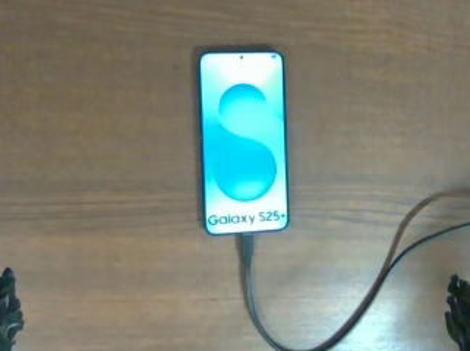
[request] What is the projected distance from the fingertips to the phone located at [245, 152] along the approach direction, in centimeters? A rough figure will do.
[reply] 30cm.
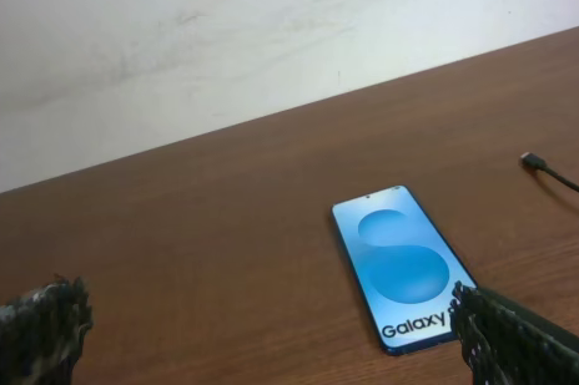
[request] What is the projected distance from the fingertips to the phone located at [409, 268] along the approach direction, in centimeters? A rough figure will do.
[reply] 16cm.
